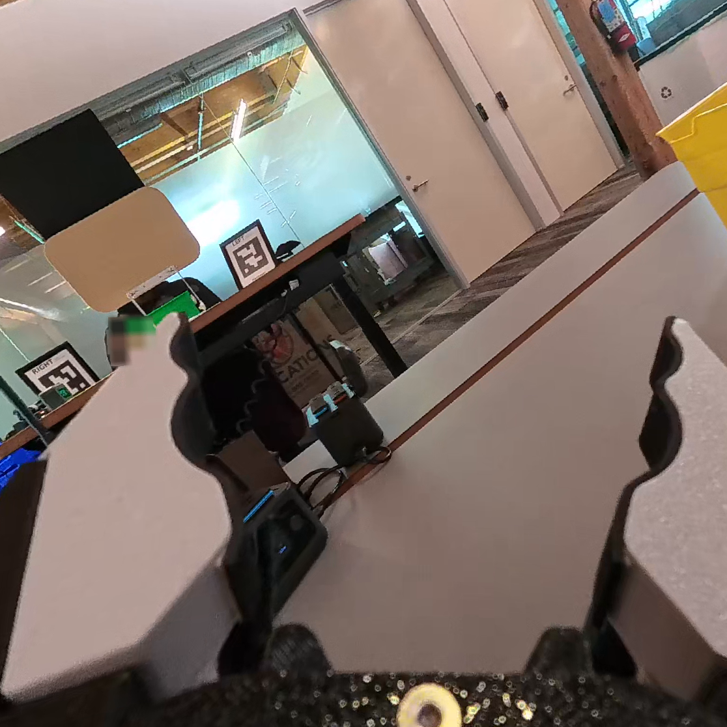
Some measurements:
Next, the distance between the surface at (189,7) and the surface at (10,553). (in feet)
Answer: ~14.7 ft
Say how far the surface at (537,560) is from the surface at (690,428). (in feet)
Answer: ~0.5 ft
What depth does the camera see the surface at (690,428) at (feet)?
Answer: ~0.3 ft
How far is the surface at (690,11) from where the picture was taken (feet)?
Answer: ~13.8 ft
